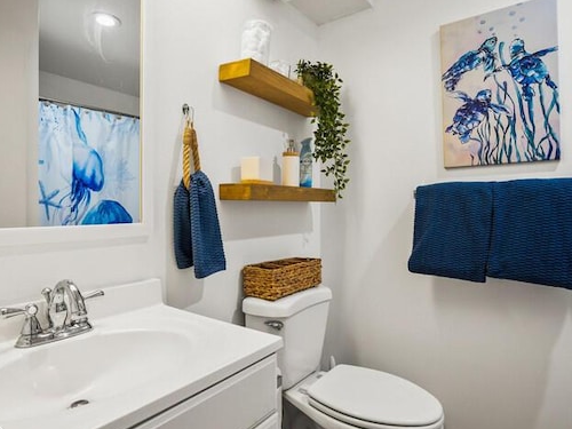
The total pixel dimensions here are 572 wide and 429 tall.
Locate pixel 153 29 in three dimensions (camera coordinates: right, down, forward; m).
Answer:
(-0.39, -0.55, 1.07)

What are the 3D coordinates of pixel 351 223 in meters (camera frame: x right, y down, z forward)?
(0.32, 0.04, 1.80)

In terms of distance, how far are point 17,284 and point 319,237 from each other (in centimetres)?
133

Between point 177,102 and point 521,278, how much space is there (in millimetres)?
1274

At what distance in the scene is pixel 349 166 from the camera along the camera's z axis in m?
1.81

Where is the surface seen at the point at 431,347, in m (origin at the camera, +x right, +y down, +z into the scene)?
(0.62, 0.57, 1.59)

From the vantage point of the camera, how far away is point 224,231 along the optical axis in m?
1.33

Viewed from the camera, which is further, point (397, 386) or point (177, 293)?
point (397, 386)

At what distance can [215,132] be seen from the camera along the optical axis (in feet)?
4.24

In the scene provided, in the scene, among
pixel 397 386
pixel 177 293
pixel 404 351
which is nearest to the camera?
pixel 177 293

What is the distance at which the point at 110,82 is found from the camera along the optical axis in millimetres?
993

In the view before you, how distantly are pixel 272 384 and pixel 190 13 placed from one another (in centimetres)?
114

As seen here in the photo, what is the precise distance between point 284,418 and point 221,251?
0.84 m

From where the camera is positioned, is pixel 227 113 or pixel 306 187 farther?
pixel 306 187

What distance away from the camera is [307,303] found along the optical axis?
1393 mm

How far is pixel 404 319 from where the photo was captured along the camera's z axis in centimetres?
166

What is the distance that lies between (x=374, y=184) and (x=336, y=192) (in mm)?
178

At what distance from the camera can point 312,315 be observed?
144 centimetres

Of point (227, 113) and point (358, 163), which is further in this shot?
point (358, 163)

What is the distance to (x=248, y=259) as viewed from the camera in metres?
1.45

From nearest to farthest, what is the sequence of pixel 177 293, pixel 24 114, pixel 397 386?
pixel 24 114 < pixel 177 293 < pixel 397 386

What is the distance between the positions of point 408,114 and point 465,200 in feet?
1.56

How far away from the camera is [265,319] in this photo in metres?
1.31
